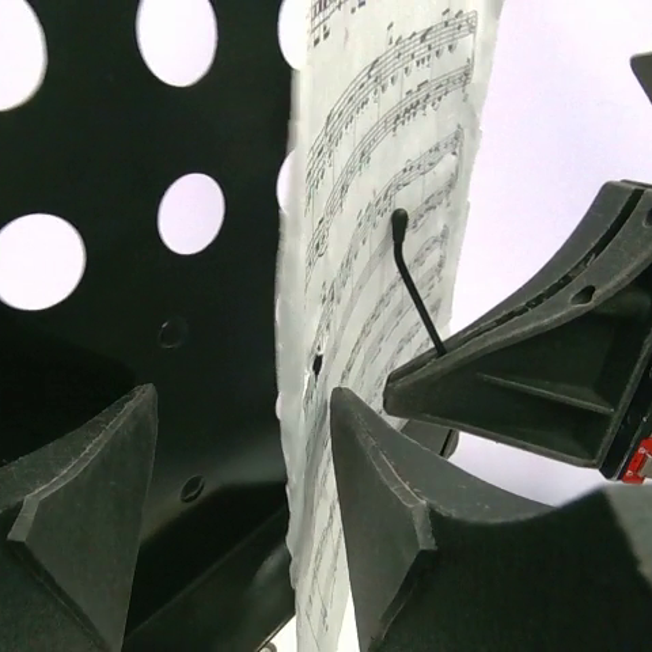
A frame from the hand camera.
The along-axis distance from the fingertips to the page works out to 7.5 cm.
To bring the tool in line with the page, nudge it right.
